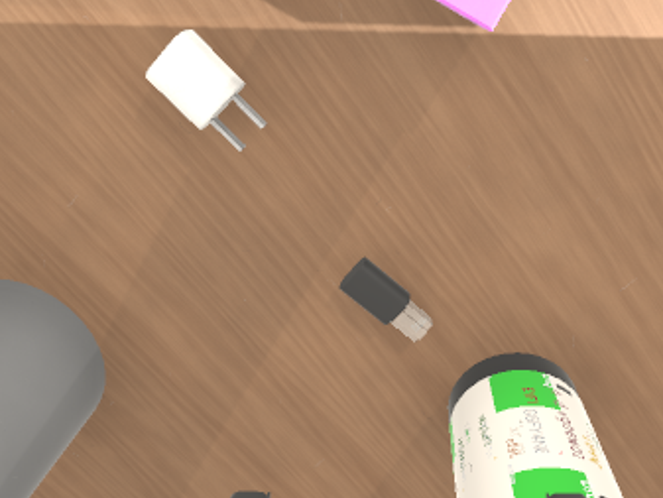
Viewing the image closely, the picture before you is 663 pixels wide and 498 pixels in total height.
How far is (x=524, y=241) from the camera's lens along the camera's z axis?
0.875 feet

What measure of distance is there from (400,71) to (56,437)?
20.4cm

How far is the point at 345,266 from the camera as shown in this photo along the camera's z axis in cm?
27.9

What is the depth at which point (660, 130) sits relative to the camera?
245mm

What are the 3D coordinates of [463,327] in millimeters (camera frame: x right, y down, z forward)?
(59, 35, 284)

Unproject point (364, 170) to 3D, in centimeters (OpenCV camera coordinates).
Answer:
(1.4, -3.2, 26.3)

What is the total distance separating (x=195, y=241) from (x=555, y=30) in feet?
0.545

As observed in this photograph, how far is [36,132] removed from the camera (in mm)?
273

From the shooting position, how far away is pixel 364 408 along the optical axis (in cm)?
30.5

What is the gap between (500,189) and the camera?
0.854 feet

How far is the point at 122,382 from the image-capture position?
1.029 ft

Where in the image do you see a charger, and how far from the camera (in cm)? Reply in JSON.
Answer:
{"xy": [199, 83], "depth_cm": 24.0}

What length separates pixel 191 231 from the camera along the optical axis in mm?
281

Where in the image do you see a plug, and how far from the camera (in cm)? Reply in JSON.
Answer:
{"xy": [386, 300], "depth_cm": 27.0}
